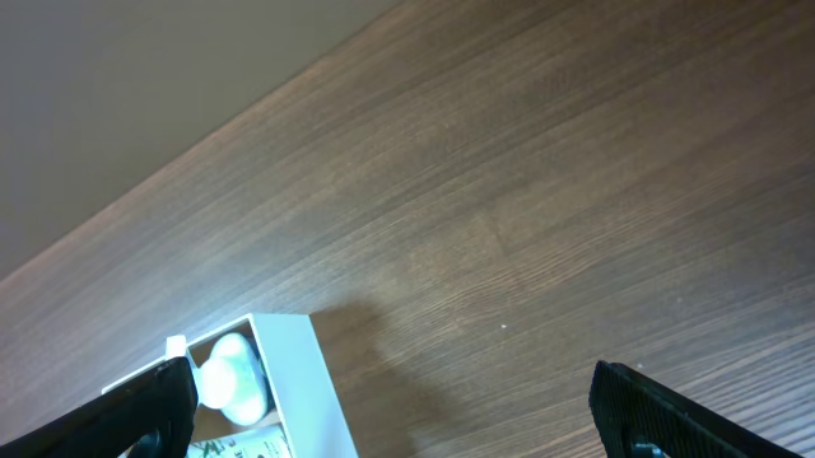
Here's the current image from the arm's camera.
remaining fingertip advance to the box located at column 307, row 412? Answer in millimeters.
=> Approximately 194 millimeters.
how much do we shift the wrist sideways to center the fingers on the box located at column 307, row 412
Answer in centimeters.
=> 8.8 centimeters left.
